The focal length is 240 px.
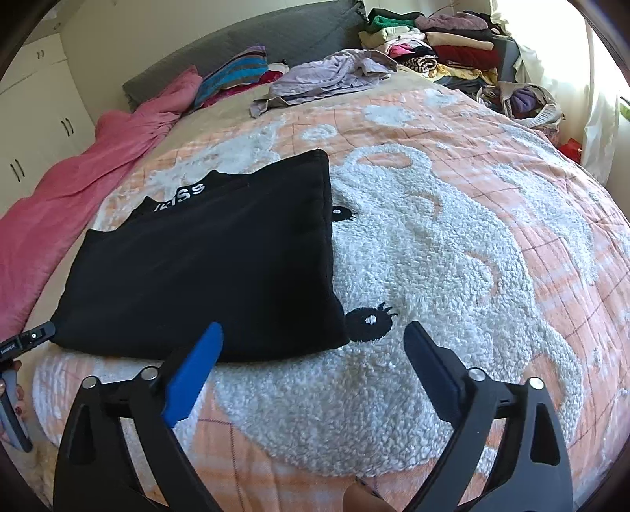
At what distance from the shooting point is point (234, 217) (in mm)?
211

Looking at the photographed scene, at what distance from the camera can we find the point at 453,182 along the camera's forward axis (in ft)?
0.68

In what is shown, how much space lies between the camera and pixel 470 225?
0.16 meters

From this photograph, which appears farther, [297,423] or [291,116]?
[291,116]

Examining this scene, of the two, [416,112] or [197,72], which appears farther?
[197,72]

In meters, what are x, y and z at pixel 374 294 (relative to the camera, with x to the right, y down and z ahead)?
(0.040, 0.023, 0.153)

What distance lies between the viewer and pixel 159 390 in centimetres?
6.1

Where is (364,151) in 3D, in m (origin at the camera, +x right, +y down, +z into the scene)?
(0.066, -0.139, 0.287)

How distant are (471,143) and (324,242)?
276 mm

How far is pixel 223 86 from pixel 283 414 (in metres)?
1.76

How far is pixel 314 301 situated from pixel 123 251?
0.836 ft

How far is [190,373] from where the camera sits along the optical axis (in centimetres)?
7.5

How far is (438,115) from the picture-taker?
0.34m

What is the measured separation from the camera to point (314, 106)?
1.689 ft

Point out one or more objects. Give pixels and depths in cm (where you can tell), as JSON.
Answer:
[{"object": "headboard", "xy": [244, 35]}, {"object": "crumpled shirt", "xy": [326, 74], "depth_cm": 59.1}]

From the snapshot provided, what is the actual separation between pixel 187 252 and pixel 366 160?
223 millimetres

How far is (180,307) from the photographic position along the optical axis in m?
0.16

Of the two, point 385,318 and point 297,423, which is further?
point 385,318
